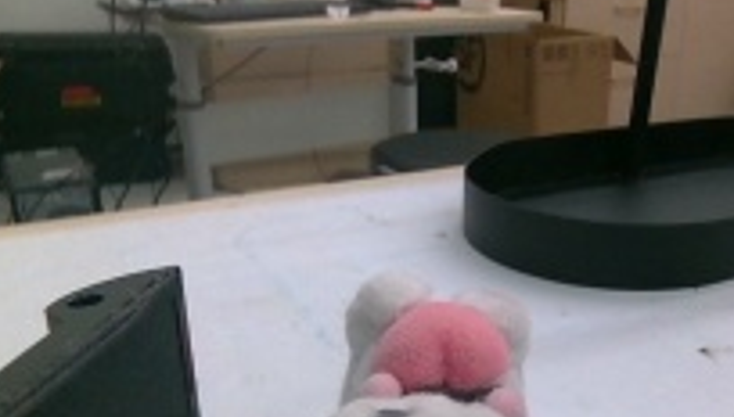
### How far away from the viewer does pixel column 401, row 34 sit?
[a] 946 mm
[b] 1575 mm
[b]

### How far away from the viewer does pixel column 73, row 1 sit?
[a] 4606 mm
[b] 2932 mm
[b]

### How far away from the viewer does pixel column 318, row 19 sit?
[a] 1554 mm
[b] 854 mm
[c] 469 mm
[a]

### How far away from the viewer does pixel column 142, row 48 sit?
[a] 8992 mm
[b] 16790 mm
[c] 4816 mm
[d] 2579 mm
[d]

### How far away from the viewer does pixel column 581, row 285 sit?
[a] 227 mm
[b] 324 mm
[b]

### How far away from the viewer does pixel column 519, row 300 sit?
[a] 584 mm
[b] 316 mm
[b]

